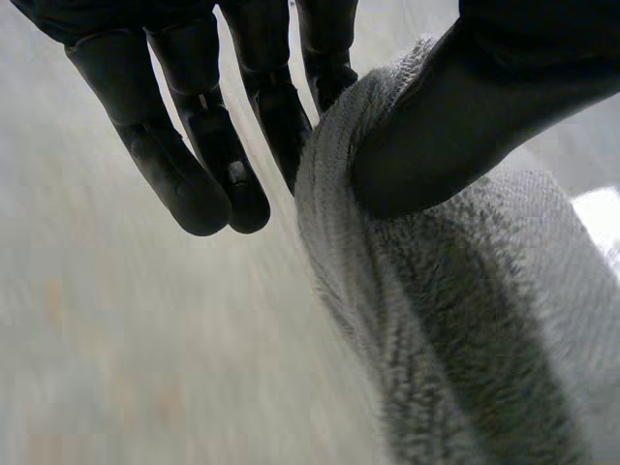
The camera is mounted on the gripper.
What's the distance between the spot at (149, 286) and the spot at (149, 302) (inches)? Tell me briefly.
Around 0.8 inches, point to point.
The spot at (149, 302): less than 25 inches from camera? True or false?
True
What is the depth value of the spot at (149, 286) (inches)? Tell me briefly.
About 19.0 inches from the camera.
